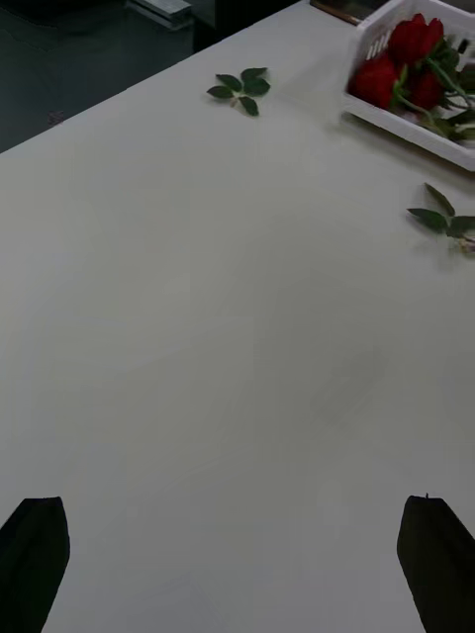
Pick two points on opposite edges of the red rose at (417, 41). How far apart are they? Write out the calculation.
Physical size: about 6.4 cm
Opposite edges: (399, 23), (429, 53)
Size in pixels = sqrt((429 - 399)^2 + (53 - 23)^2) = 42 px
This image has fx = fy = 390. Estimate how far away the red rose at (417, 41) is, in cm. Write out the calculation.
Depth = focal length * physical size / size in pixels = 390 * 6.4 / 42 = 59.4 cm
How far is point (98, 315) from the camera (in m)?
0.399
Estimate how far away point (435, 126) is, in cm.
62.4
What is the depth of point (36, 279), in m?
0.411
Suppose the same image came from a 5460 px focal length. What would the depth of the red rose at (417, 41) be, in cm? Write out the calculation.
Depth = focal length * physical size / size in pixels = 5460 * 6.4 / 42 = 832.0 cm
